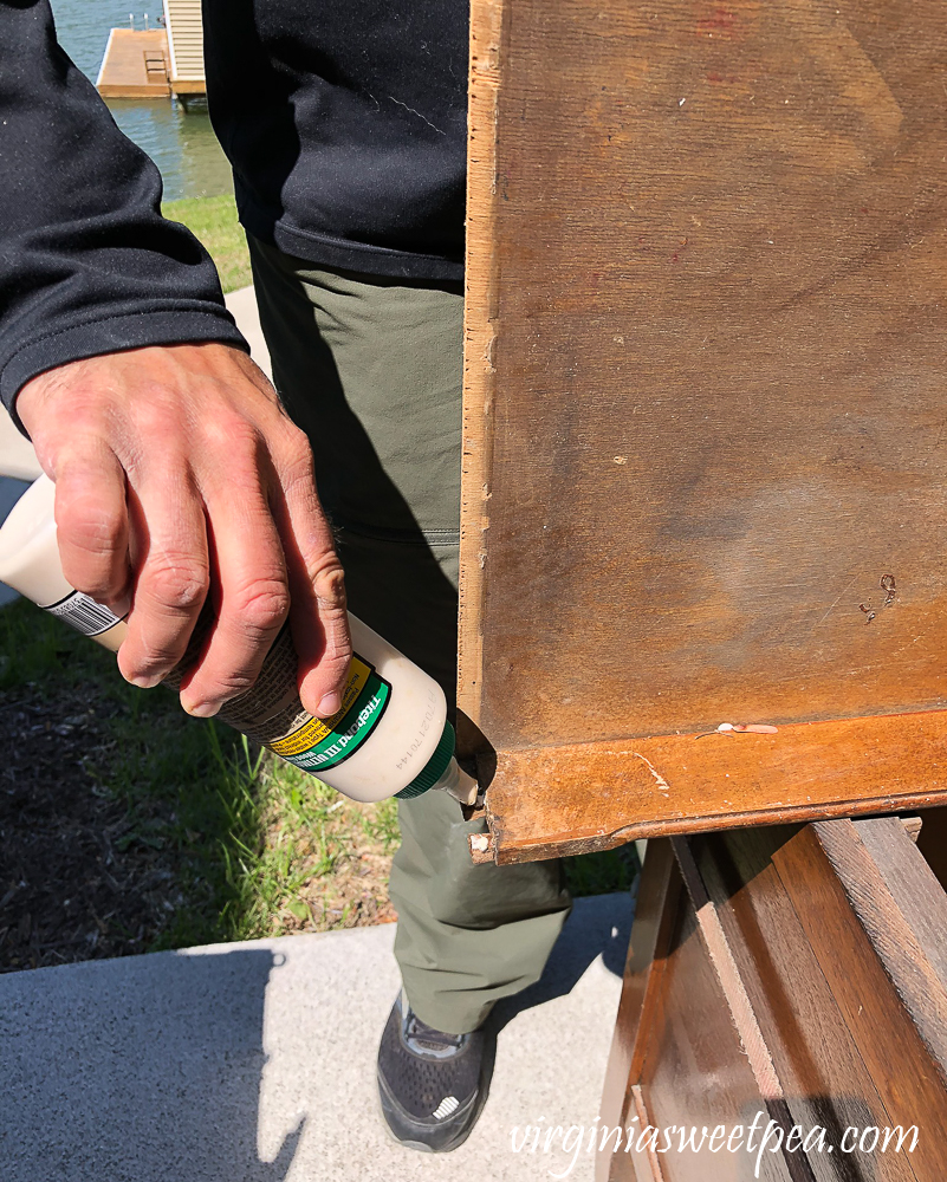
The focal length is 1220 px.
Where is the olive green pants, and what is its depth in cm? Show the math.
Pixel: (409, 589)
Edge pixels: (344, 275), (480, 1020)
Span in pixels = sqrt((480 - 344)**2 + (1020 - 275)**2) = 757 px
True span ~ 68.7 cm
Depth = focal length * true span / span in pixels = 1220 * 68.7 / 757 = 110.7 cm
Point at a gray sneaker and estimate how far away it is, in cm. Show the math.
Pixel: (430, 1080)
Edge pixels: (402, 991), (445, 1153)
Span in pixels = sqrt((445 - 402)**2 + (1153 - 991)**2) = 168 px
True span ~ 18.6 cm
Depth = focal length * true span / span in pixels = 1220 * 18.6 / 168 = 135.1 cm
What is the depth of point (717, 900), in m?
0.93
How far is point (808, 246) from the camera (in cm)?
66.7
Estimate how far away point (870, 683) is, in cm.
86.0
